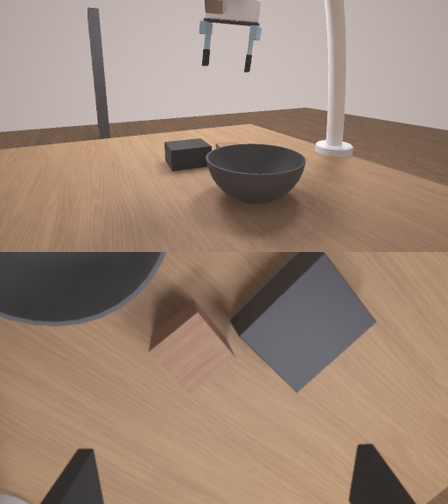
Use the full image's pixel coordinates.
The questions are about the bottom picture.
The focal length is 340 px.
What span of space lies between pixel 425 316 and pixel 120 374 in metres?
0.30

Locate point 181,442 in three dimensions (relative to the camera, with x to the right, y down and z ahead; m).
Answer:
(-0.045, 0.068, 0.358)

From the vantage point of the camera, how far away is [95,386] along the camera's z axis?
12.53 inches

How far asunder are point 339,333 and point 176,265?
0.482 ft

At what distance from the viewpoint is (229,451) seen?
372 mm

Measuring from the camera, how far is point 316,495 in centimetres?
42.0

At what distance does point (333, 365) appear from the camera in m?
0.35

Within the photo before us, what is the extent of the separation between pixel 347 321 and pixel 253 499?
241 mm

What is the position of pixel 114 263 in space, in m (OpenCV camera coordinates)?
(-0.083, -0.087, 0.259)

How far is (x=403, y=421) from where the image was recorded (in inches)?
15.39

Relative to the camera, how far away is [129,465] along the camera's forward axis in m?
0.36

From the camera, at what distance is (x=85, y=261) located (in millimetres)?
264

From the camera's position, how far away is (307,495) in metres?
0.42
